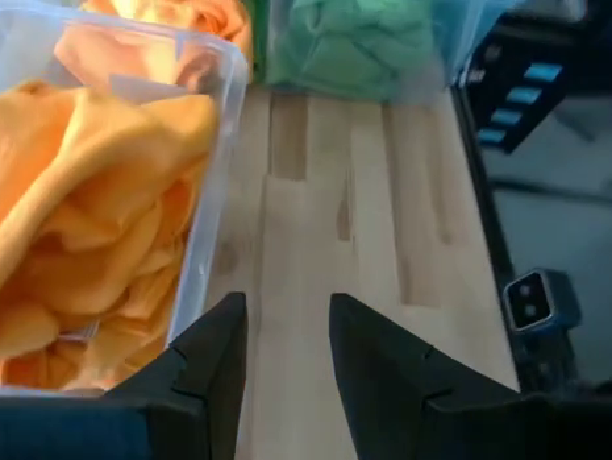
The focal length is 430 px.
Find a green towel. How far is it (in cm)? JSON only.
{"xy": [352, 44], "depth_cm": 44.0}
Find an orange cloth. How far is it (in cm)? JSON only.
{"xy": [19, 211], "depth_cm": 17.7}
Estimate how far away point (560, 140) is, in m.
1.83
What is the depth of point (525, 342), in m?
0.36
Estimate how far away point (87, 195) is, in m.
0.20
